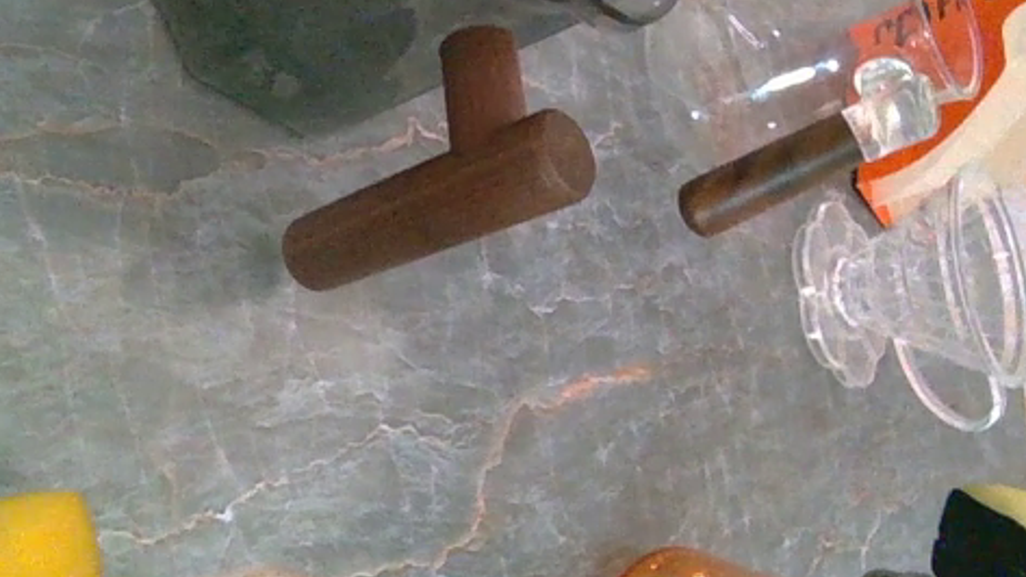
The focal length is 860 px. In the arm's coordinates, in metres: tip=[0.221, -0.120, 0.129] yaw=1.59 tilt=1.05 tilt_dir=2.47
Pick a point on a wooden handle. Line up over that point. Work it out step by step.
Wooden handle: pixel (799, 161)
Where the gripper would land: (75, 499)
Offset right in the picture ≈ 0.199 m
Offset up in the picture ≈ 0.106 m
Picture right, in the arm's axes = (cos(yaw), sin(yaw)) = (cos(1.59), sin(1.59)) = (-0.019, 1.000)
Picture up, in the arm's axes = (-sin(yaw), cos(yaw)) = (-1.000, -0.019)
Move = offset right × picture right + offset up × picture up = 0.199 × (-0.019, 1.000) + 0.106 × (-1.000, -0.019) = (-0.110, 0.197) m
New position = tip + move = (0.221, -0.120) + (-0.110, 0.197) = (0.111, 0.077) m
Length of the move = √((-0.110)² + 0.197²) = 0.226 m
Lined up before moving (within 0.02 m)? 0.226 ≥ 0.02, so no
